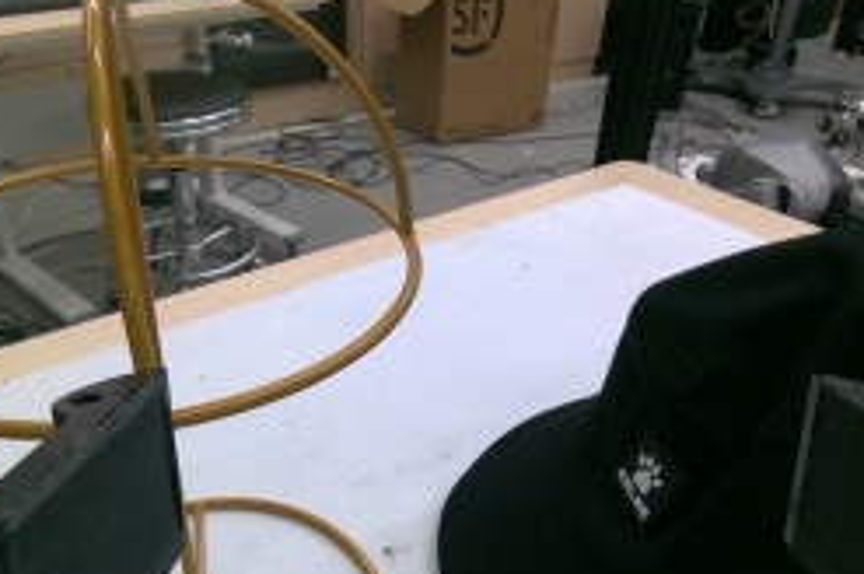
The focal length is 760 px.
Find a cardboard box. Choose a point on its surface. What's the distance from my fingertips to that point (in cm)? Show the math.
Where the fingertips would meet: pixel (478, 417), depth ≈ 11.2 cm
Cardboard box: pixel (477, 12), depth ≈ 255.6 cm
Forward = object depth - fingertip depth = 255.6 - 11.2 = 244.4 cm
Right of the fingertips ≈ 23.2 cm
Down from the fingertips ≈ -122.4 cm
Total distance = √(forward² + right² + down²) = √(244.4² + 23.2² + (-122.4)²) = 274.3 cm
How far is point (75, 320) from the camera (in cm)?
154.8
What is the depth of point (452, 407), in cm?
45.2
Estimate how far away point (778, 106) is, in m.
3.314
